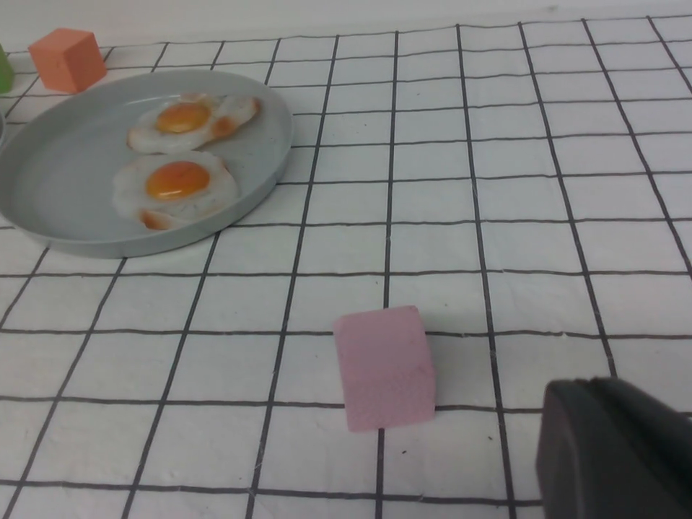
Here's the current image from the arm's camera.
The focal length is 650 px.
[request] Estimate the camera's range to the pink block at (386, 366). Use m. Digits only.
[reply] 0.248
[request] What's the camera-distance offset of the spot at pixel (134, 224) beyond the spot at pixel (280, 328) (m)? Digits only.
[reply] 0.063
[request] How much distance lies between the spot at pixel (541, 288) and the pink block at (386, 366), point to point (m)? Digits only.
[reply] 0.106
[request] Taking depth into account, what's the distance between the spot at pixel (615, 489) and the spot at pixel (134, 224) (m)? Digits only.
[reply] 0.333
